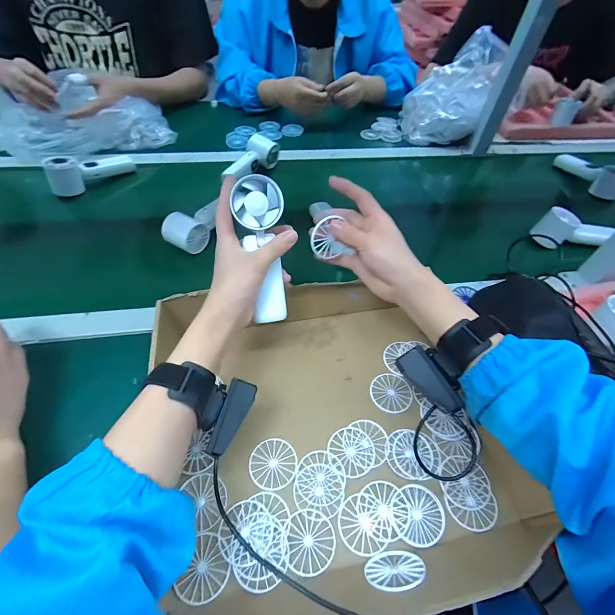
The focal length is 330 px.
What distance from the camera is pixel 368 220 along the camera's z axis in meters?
0.37

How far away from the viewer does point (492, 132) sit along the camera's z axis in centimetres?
77.1

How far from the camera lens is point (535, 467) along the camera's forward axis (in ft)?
0.86

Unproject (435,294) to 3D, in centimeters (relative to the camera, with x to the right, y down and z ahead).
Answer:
(12.8, -1.3, 33.1)

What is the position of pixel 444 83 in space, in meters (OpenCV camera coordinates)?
(0.345, -0.567, 0.832)

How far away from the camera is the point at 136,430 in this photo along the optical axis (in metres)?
0.25

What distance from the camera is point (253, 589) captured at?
0.931 ft

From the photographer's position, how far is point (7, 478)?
11.52 inches

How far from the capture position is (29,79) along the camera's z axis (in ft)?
2.13

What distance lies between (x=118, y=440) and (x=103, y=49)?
1.04 meters

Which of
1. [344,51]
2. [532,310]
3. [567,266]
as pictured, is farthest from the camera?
[344,51]

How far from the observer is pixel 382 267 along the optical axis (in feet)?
1.13

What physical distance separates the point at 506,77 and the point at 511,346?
691 mm

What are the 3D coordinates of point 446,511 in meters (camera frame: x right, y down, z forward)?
(0.138, 0.202, 0.328)

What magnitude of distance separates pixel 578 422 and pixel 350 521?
0.702 feet

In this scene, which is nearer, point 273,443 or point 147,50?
point 273,443

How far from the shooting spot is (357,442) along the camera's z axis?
36.5 cm

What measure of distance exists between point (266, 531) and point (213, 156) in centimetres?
74.4

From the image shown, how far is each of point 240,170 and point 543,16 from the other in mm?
618

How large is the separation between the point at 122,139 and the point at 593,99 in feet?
3.84

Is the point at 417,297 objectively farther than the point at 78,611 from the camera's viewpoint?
Yes

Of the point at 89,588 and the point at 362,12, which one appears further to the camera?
the point at 362,12

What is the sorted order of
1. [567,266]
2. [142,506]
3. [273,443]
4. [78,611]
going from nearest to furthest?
[78,611]
[142,506]
[273,443]
[567,266]
